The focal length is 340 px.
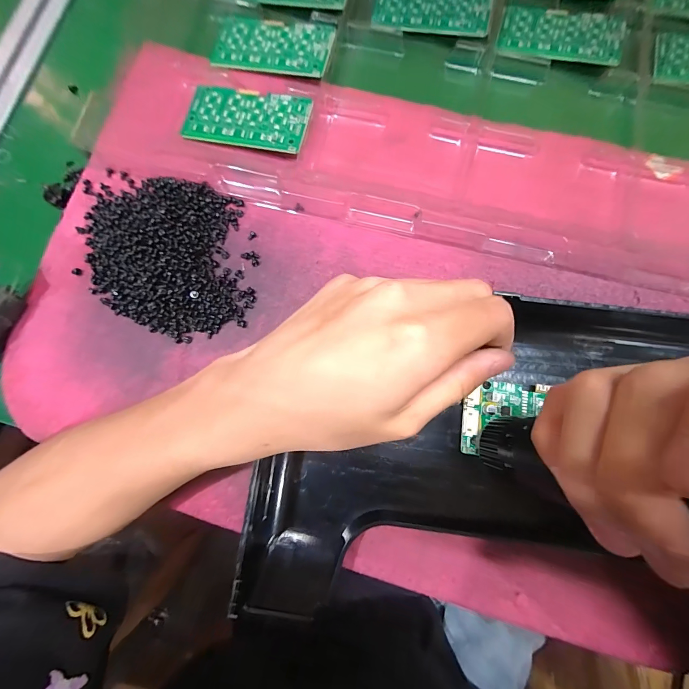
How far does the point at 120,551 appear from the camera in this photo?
663mm

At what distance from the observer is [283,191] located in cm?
25.4

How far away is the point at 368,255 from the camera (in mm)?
250

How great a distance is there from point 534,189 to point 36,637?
16.38 inches

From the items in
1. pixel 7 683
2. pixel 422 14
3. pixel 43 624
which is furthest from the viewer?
pixel 422 14

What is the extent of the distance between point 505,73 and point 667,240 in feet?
0.590

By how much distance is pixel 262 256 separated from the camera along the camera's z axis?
25.1 cm

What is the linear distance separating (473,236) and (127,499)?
0.871ft

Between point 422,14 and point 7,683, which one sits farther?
point 422,14

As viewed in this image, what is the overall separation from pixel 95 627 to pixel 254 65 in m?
0.408

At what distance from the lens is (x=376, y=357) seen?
0.429 feet

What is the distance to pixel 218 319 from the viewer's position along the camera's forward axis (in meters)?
0.238

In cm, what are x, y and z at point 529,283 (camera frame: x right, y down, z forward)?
(13.1, -4.3, 24.5)

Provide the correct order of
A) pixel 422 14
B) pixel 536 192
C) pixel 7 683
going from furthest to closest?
pixel 422 14
pixel 536 192
pixel 7 683

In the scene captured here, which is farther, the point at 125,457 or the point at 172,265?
the point at 172,265

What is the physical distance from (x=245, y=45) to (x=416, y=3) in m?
0.146

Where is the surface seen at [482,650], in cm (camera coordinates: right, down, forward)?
(13.6, 30.0, 33.8)

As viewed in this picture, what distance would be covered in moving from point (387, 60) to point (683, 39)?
0.239 m

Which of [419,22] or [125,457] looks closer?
[125,457]

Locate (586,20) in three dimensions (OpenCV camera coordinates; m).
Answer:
(0.195, -0.262, 0.278)

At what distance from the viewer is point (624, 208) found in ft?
0.836

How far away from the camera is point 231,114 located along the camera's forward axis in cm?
26.3

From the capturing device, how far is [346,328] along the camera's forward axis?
139 mm
